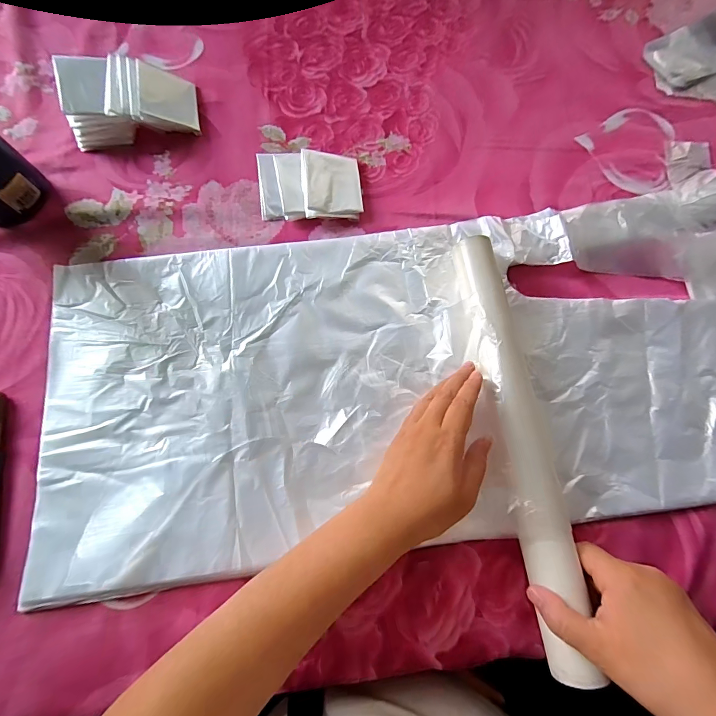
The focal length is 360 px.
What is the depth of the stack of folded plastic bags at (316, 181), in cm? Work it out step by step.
Opposite edges: (258, 185), (360, 185)
True span ≈ 11.4 cm
Span in the image = 360 - 258 = 102 px
Depth = focal length * true span / span in the image = 360 * 11.4 / 102 = 40.2 cm
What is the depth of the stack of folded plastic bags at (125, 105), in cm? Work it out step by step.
Opposite edges: (59, 103), (198, 103)
True span ≈ 16.3 cm
Span in the image = 198 - 59 = 139 px
Depth = focal length * true span / span in the image = 360 * 16.3 / 139 = 42.2 cm
